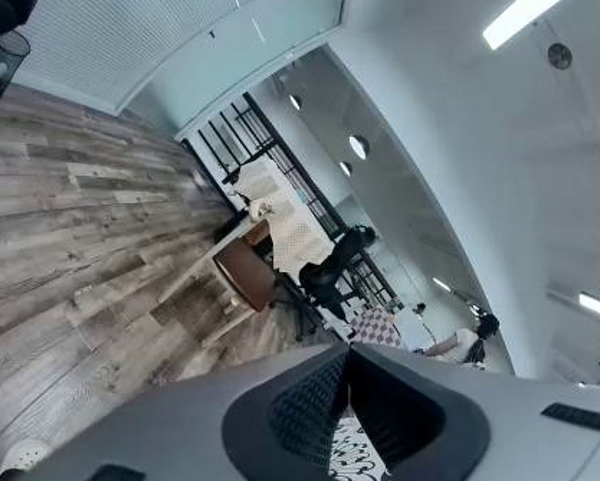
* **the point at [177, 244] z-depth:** 56.1 in
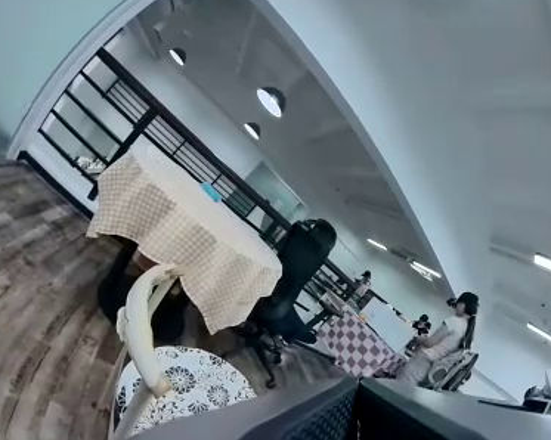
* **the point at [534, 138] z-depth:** 57.4 in
